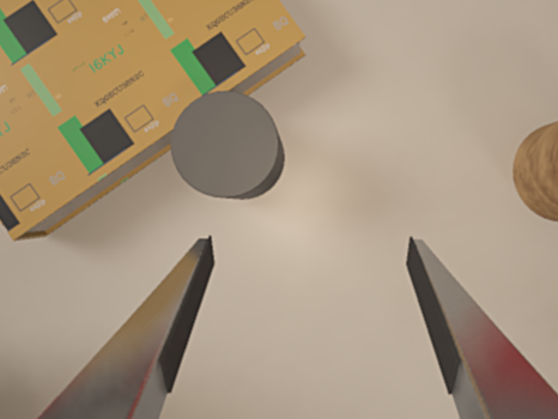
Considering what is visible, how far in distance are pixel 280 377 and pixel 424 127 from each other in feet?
0.41

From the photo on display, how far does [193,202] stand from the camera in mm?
183

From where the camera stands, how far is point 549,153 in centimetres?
14.7

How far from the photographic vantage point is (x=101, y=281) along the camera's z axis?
7.31 inches

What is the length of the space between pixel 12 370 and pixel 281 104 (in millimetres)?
162

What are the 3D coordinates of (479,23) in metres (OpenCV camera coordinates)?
(0.090, -0.084, 0.173)

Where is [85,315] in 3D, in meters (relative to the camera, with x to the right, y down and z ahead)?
(-0.083, 0.045, 0.186)

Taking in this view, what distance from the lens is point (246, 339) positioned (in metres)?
0.18

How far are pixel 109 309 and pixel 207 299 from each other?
0.04 m

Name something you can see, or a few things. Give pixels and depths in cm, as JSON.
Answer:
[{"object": "book", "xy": [85, 41], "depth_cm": 16.4}, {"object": "cylinder", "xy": [228, 146], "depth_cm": 14.0}]

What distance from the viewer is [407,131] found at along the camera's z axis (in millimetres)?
176

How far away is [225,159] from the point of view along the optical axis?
140 mm

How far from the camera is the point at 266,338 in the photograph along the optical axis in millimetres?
181

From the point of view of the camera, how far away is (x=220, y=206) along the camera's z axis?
0.597 feet

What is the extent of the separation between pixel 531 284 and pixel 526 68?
0.10 metres
